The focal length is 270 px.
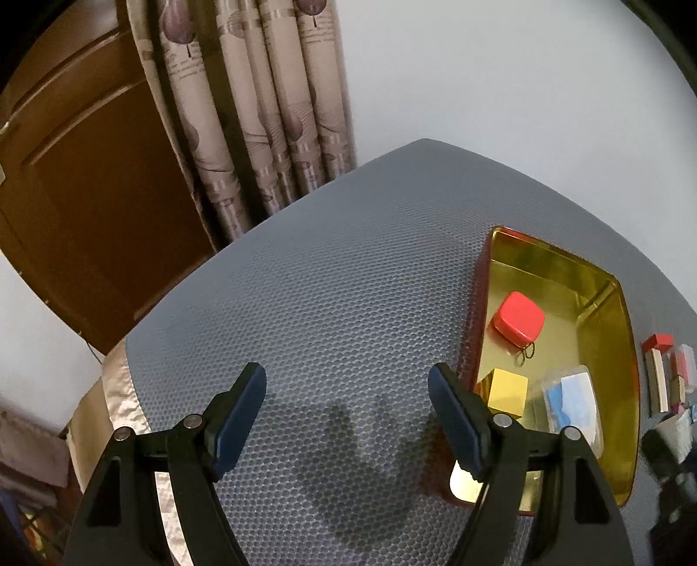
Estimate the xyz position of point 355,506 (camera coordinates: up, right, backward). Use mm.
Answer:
(-132, 6, -129)

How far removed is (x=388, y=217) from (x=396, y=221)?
0.42 inches

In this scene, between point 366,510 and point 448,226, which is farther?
point 448,226

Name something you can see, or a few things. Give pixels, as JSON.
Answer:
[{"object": "red case", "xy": [518, 320]}, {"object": "tray", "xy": [627, 330]}]

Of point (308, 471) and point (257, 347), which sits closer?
point (308, 471)

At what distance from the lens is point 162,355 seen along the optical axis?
182mm

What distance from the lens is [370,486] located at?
138 mm

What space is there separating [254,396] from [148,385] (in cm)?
14.8

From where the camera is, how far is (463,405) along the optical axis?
78 mm

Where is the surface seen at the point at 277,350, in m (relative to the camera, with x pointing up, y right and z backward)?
(-0.041, -0.052, -0.195)

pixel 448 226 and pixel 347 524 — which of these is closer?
pixel 347 524

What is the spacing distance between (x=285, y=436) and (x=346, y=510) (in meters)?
0.065

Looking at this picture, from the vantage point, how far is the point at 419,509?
0.127m

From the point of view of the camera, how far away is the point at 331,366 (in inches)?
7.50

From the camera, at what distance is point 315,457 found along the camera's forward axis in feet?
0.489

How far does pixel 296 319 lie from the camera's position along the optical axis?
0.214 m

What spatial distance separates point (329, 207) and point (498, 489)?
12.49 inches

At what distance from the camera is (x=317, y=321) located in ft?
0.702
